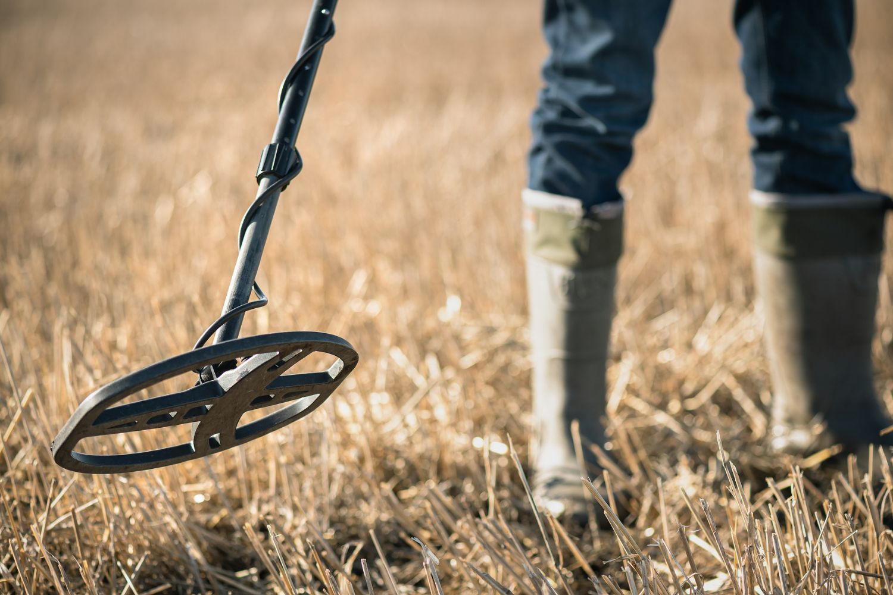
Q: the green boot cuff at (573, 231) vs the rubber boot at (569, 337), which is bigger irl
A: the rubber boot
